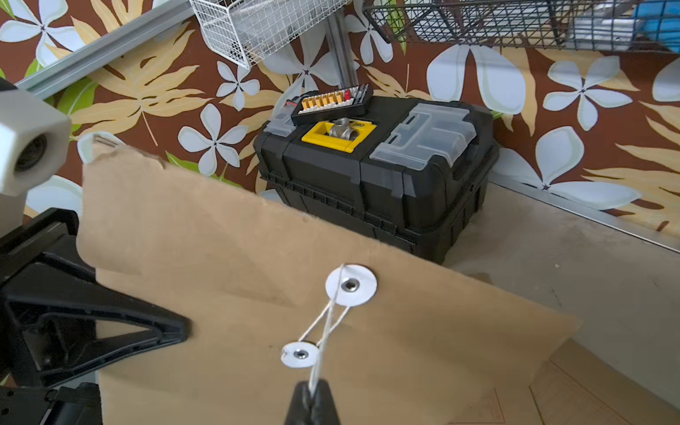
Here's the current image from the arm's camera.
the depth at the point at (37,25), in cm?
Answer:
39.5 centimeters
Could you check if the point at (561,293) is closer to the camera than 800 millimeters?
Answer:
yes
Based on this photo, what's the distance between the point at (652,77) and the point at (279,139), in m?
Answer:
0.500 meters
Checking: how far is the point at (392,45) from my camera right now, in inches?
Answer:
25.2 inches
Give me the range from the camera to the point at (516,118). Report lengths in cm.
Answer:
53.6 centimeters
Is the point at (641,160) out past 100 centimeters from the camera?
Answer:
no
